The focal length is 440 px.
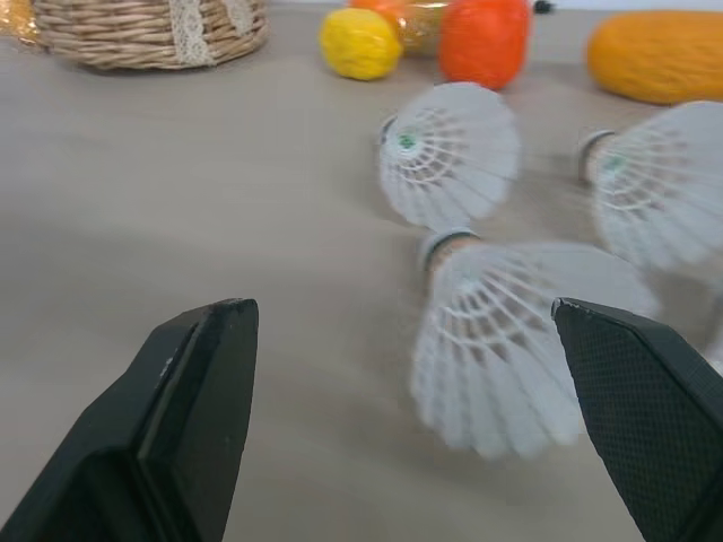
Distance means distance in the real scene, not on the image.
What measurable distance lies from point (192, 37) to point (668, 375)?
411 millimetres

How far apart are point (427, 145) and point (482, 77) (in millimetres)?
138

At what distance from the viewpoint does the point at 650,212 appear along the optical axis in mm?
178

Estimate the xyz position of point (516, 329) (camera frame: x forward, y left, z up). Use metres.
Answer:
(0.147, -0.050, -0.019)

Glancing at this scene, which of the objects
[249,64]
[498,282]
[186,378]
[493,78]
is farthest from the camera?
[249,64]

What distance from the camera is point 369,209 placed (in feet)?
0.721

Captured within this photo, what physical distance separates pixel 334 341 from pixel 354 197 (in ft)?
0.319

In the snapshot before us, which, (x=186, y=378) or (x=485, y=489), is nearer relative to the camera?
(x=186, y=378)

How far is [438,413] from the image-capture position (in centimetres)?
13.0

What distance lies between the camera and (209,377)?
0.067 m

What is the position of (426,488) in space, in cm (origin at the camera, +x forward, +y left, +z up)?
(11.1, -1.5, -5.4)

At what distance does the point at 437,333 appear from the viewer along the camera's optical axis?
0.154 m

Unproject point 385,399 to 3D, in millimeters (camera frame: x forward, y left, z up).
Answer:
(135, -6, -39)

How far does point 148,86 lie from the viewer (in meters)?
0.374

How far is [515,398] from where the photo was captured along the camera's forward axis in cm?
13.2

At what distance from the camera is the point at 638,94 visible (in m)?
0.297

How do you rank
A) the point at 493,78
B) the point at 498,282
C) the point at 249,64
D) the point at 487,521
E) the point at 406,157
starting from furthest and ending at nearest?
the point at 249,64 → the point at 493,78 → the point at 406,157 → the point at 498,282 → the point at 487,521

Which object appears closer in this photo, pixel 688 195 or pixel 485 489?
pixel 485 489

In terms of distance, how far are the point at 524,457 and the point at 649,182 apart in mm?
131

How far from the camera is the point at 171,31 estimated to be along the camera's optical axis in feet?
1.183

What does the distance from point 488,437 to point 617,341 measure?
0.056 metres

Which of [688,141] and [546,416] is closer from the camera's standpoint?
[546,416]

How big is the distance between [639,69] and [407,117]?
0.184 meters
